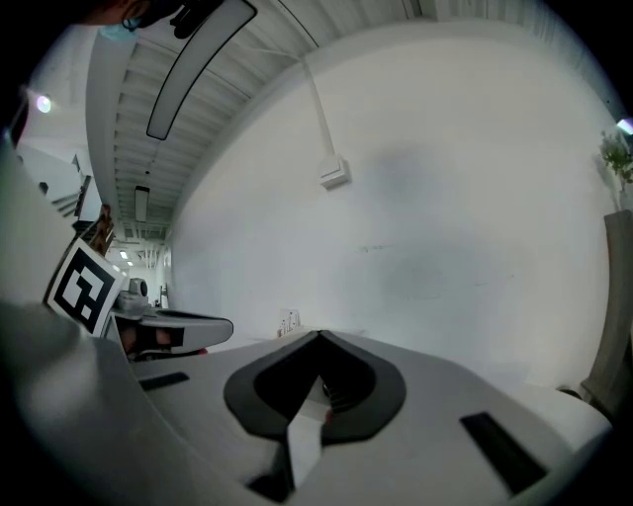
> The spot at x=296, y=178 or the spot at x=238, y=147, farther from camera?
spot at x=238, y=147
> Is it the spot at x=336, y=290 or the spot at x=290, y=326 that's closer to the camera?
spot at x=336, y=290
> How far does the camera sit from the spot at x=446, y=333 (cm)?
28
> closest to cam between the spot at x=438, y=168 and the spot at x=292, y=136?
spot at x=438, y=168
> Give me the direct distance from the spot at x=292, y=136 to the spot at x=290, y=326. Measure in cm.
80
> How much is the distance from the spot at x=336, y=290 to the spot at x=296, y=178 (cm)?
44
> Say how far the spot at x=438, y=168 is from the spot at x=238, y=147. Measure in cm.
113
